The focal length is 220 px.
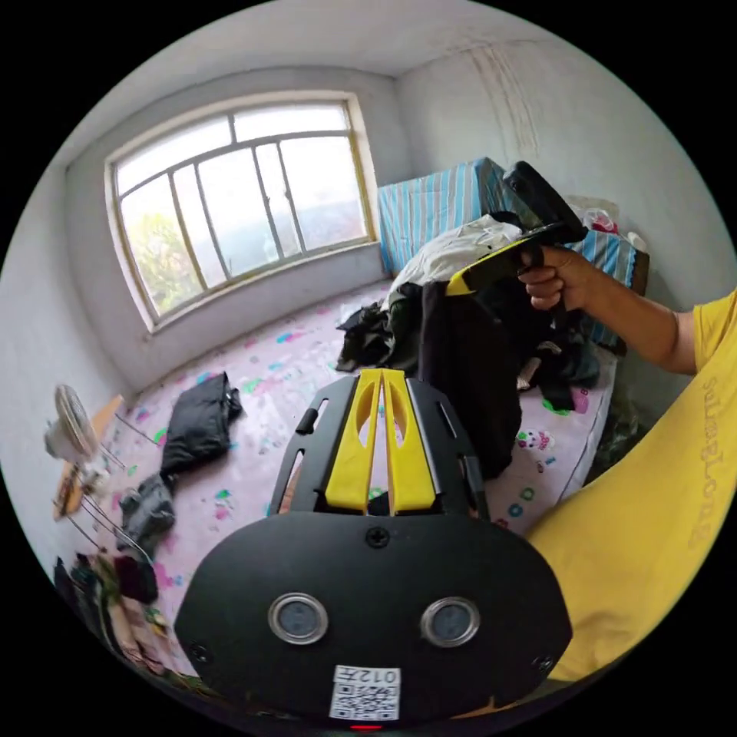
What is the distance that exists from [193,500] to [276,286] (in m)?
1.754

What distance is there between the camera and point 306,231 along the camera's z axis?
1.794 m

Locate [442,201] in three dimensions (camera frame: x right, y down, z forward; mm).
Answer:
(481, -1177, 1129)

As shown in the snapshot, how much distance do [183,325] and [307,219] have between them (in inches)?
60.11

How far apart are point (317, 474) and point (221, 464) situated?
92.3 cm

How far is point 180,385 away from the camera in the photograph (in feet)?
4.347

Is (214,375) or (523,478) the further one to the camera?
(214,375)

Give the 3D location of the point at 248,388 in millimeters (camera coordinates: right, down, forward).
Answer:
(-694, 71, 1104)

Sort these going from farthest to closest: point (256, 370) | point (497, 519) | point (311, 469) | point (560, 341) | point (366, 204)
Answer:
point (366, 204) → point (256, 370) → point (560, 341) → point (497, 519) → point (311, 469)

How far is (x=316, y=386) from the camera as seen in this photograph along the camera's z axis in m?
1.014

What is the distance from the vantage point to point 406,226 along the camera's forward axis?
61.22 inches

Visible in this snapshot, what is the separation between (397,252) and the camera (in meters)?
1.862

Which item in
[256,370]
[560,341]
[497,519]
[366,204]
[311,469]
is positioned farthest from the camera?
[366,204]

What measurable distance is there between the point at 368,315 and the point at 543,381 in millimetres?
884

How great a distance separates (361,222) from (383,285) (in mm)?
796

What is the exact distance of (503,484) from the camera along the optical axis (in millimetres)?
501

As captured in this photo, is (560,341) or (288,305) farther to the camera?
(288,305)

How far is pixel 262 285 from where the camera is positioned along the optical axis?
1684 millimetres

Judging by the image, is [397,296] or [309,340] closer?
[397,296]

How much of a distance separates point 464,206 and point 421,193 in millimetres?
419

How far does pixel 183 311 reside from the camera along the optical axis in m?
1.429

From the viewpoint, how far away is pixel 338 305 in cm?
187.2

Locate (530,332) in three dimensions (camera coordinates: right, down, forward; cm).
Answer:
(64.6, -17.9, 72.9)
